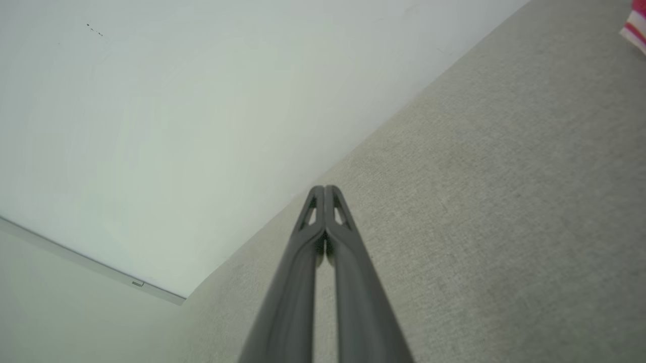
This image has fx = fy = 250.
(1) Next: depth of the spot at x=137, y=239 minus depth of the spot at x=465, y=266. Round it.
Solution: By about 63 cm.
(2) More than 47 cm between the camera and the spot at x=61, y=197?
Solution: yes
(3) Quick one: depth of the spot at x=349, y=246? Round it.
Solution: Somewhere near 7 cm.
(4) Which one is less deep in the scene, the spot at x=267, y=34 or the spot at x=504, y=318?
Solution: Going with the spot at x=504, y=318.
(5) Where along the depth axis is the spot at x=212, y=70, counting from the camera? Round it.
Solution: About 53 cm from the camera.
